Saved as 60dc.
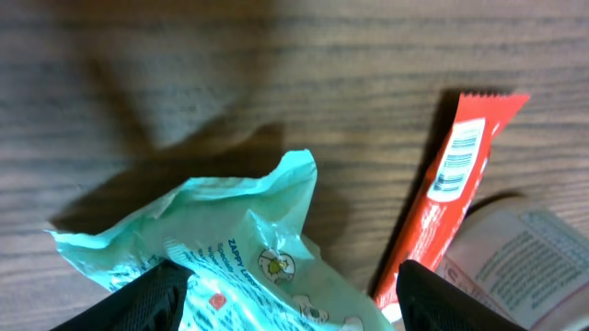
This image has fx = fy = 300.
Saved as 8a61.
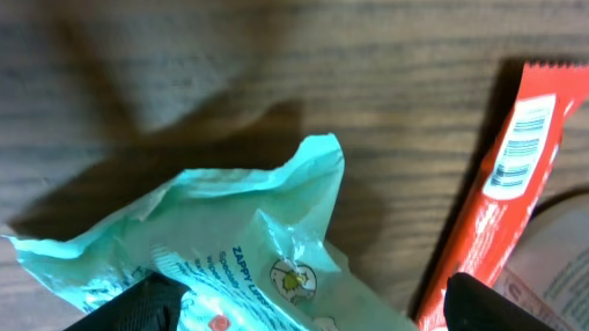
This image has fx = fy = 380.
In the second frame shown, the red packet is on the right.
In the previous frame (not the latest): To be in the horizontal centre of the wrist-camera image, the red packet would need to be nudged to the left.
